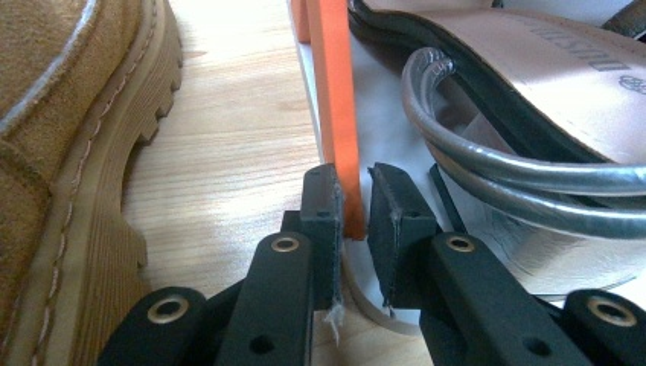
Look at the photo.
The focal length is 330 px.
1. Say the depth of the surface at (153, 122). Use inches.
5.6 inches
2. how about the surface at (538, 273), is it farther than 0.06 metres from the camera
Yes
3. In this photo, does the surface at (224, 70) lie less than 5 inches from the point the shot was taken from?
No
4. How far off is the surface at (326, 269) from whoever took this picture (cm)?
7.5 centimetres
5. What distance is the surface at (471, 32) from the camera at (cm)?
9.7 centimetres
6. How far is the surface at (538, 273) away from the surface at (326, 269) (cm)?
5.0 centimetres
